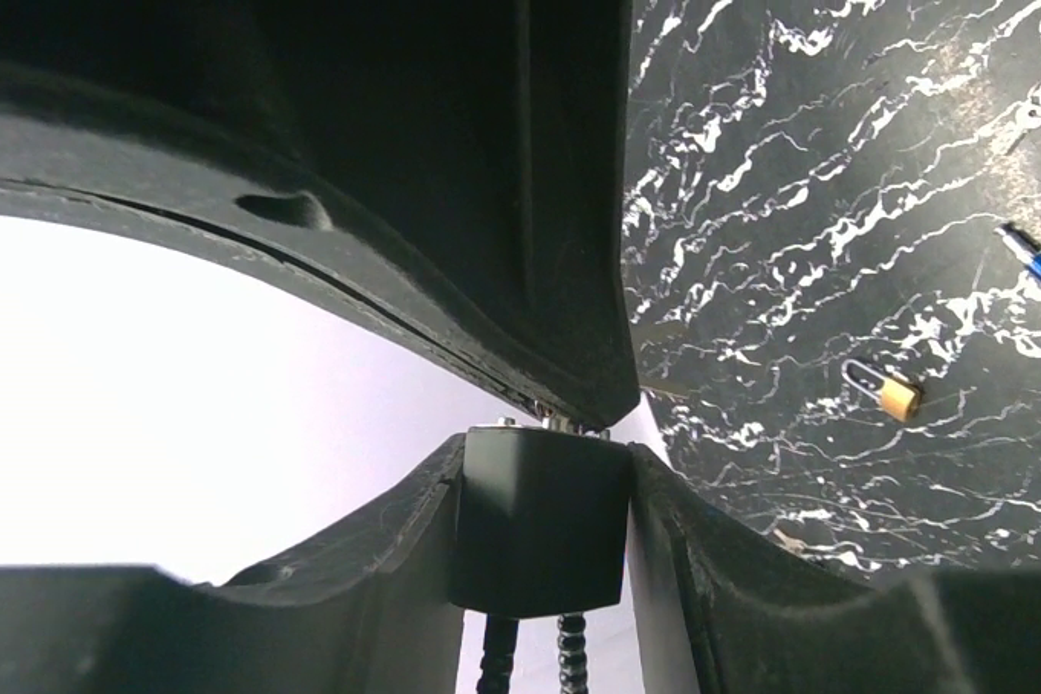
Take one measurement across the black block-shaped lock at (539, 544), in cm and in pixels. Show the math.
Physical size ≈ 3.1 cm
Edge pixels: (531, 617), (552, 432)
Size in pixels = √((552 - 531)² + (617 - 432)²) = 186 px
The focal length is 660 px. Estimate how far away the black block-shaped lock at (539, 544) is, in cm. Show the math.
Distance = focal length · physical size / size in pixels = 660 · 3.1 / 186 = 11.0 cm
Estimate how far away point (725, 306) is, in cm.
71.2
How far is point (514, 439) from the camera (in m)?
0.113
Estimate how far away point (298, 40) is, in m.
0.069
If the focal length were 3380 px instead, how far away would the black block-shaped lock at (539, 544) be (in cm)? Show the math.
Distance = focal length · physical size / size in pixels = 3380 · 3.1 / 186 = 56.3 cm
